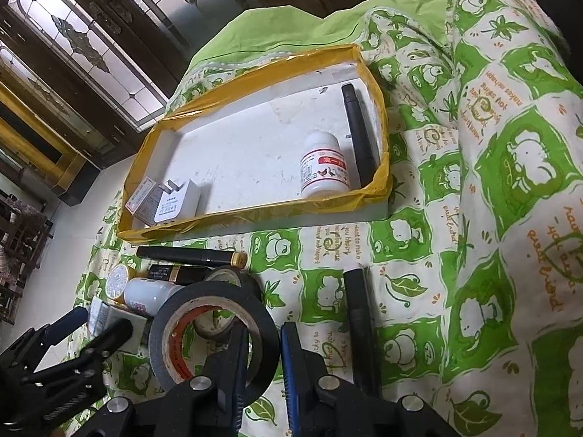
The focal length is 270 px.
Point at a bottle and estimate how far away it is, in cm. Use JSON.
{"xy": [323, 167], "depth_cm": 17.4}
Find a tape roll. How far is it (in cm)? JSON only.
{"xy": [197, 299], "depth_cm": 12.2}
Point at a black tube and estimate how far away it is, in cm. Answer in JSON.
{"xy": [365, 161], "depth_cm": 18.4}
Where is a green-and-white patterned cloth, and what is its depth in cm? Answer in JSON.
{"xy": [486, 265], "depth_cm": 7.7}
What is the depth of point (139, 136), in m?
1.749
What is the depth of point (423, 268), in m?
0.148
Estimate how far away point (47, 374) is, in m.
0.126
